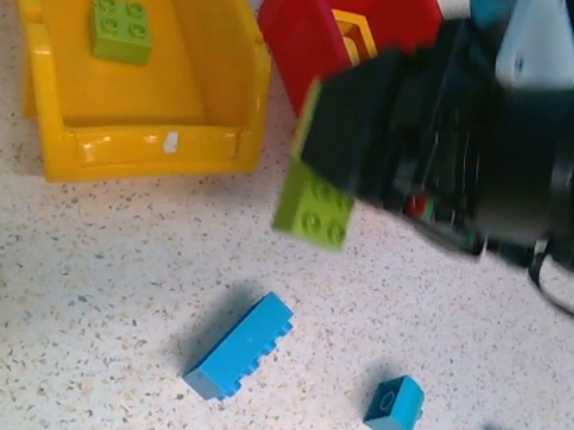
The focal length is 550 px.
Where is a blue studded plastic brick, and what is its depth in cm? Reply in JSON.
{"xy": [239, 348], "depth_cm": 29.6}
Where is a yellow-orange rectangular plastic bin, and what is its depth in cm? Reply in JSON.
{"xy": [141, 151], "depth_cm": 29.5}
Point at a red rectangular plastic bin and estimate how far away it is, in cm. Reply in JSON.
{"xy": [295, 13], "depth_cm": 37.2}
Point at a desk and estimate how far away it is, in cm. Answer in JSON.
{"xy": [94, 264], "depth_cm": 29.9}
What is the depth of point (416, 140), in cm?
18.2
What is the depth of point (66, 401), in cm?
27.2
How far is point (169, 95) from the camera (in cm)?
35.4
